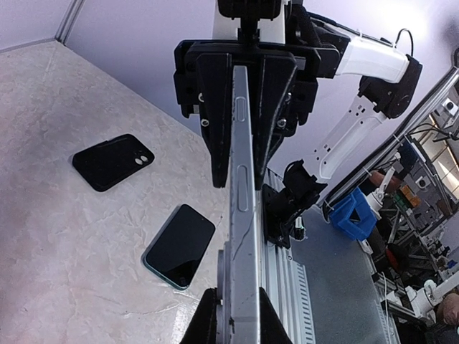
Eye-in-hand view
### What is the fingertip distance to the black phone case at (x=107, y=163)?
Looks like 0.350 meters.

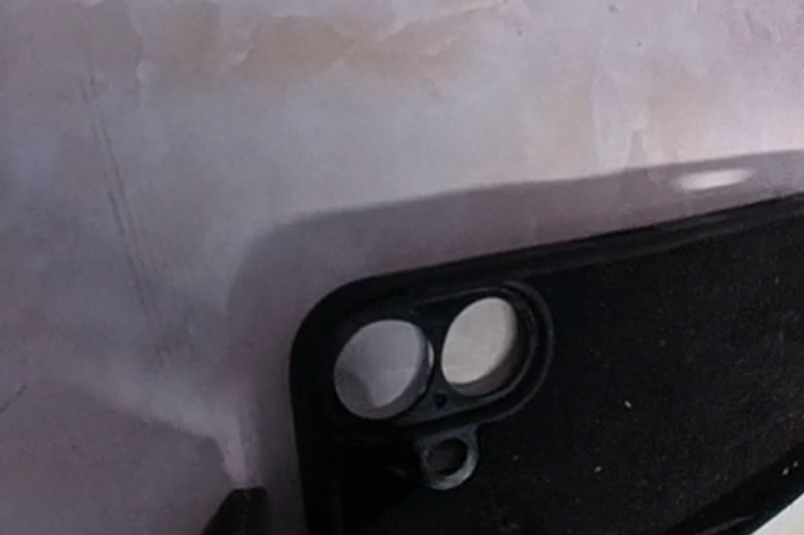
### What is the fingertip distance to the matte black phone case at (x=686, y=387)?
Looks like 0.074 meters.

